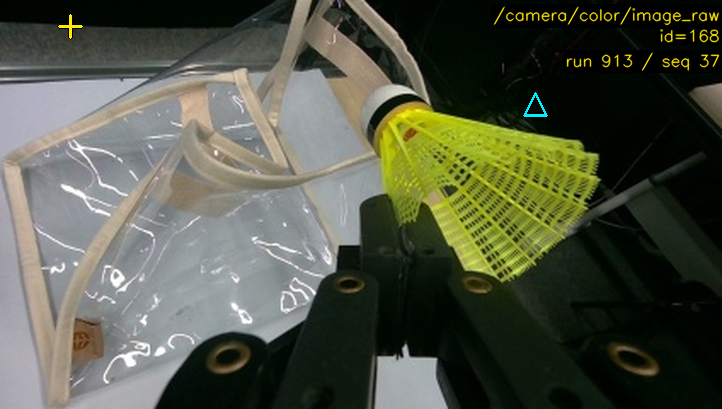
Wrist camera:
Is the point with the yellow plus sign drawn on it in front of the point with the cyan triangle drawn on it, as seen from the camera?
Yes
